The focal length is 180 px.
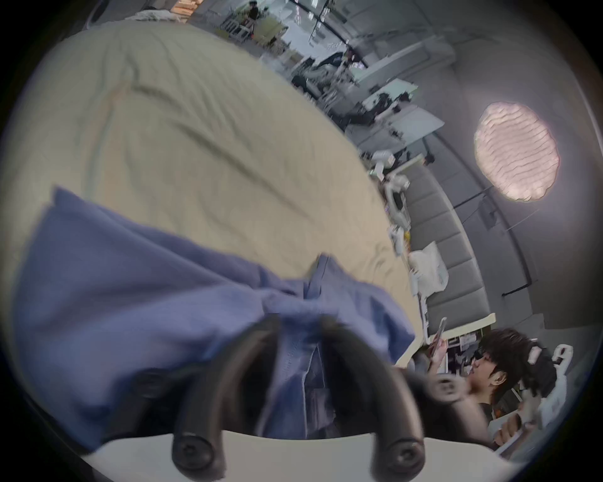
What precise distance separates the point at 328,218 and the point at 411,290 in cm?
57.5

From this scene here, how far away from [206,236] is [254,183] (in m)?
0.093

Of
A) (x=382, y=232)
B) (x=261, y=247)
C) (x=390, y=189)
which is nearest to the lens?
(x=261, y=247)

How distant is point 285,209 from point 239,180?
0.221 feet

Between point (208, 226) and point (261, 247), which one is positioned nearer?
point (208, 226)

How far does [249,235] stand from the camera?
0.532 ft

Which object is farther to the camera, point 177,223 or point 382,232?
point 382,232

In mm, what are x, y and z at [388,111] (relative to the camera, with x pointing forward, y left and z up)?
(1885, -1219, 1838)

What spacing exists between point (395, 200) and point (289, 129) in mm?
778

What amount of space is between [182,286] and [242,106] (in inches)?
11.73

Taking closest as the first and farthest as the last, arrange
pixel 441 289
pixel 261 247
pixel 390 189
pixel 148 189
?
pixel 148 189 < pixel 261 247 < pixel 441 289 < pixel 390 189

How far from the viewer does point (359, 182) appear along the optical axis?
1.986ft

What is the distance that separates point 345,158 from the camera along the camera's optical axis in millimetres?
603

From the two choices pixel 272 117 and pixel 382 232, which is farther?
pixel 382 232

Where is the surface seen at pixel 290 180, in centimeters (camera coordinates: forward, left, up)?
(25.2, 1.7, 9.0)

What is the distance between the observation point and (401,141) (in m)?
2.317

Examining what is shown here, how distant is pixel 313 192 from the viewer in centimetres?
29.4

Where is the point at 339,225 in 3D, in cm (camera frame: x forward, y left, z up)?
(31.8, -6.8, 2.9)

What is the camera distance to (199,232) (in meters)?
0.125

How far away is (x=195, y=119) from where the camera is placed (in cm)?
15.4

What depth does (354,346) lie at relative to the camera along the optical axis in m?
0.067

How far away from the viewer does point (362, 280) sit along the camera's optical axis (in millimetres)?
309

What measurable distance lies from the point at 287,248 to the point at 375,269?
269 mm
